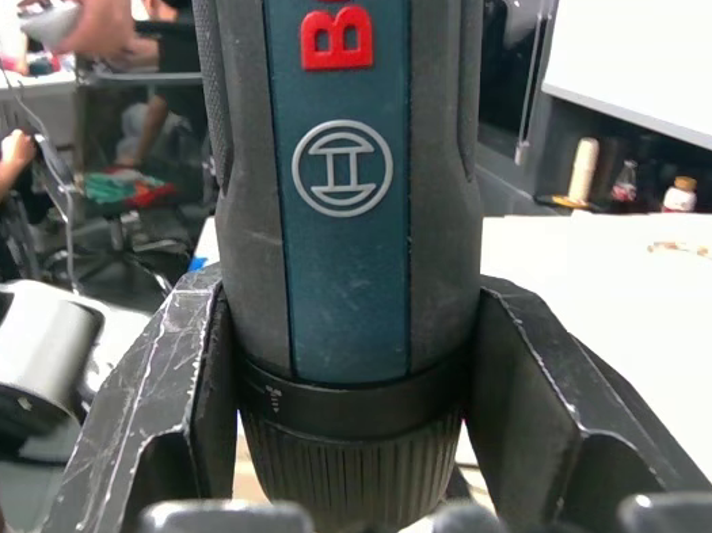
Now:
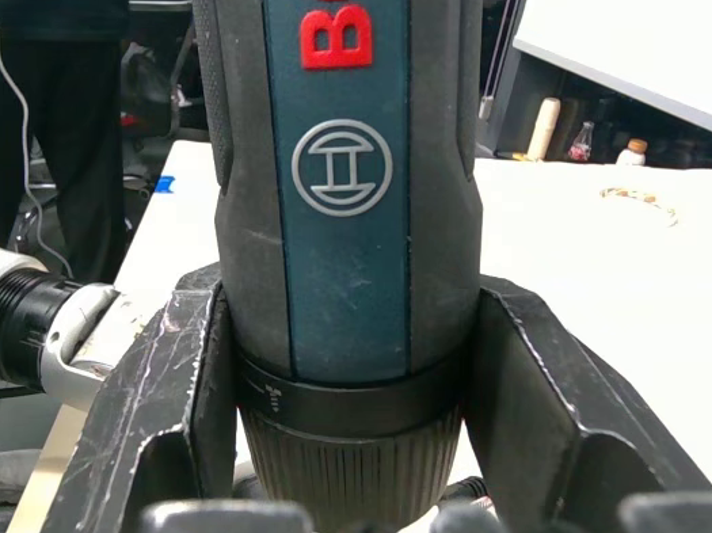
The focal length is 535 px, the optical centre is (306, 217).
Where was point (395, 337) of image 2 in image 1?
on the gripper
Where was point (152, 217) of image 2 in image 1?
hidden
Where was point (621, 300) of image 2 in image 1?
[678, 368]
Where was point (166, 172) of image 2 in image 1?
[200, 251]
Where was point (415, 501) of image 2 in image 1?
on the gripper
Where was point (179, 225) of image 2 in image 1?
hidden
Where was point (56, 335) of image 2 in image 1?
hidden
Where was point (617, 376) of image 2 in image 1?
on the gripper
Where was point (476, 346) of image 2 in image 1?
on the gripper
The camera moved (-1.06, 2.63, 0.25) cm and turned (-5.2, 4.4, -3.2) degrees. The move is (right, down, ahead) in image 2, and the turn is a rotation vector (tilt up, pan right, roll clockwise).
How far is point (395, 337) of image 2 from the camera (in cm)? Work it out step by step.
Same point in image 1: it moves with the camera, so can't triangulate
Depth by eye ≈ 6.9 cm
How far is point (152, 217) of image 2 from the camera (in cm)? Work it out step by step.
Same point in image 1: hidden, so can't triangulate
Depth by eye ≈ 52.9 cm
